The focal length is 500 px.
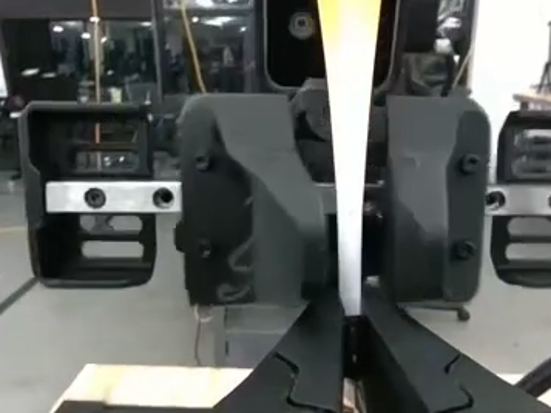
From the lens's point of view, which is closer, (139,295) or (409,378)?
(409,378)

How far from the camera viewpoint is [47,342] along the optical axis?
2349mm

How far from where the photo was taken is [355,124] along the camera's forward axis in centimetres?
10.2

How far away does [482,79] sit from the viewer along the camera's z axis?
471.0 centimetres

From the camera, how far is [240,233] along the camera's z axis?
157 mm

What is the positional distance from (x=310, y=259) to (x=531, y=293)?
3.05 meters

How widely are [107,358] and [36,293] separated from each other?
850 millimetres

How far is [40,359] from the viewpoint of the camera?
222.7cm

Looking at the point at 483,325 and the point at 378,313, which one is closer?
the point at 378,313

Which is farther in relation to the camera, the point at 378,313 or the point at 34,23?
the point at 34,23

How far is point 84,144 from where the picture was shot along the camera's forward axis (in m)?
0.16

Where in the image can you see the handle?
(348, 130)

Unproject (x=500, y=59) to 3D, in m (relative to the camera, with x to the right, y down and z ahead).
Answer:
(2.139, -1.395, 4.658)

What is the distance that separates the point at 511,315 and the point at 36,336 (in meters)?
2.38

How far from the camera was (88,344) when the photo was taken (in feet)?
7.69

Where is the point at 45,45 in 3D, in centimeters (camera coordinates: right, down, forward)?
(-204.6, -143.7, 463.1)

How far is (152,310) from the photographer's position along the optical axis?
264.0 cm

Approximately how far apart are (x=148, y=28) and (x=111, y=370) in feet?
14.02
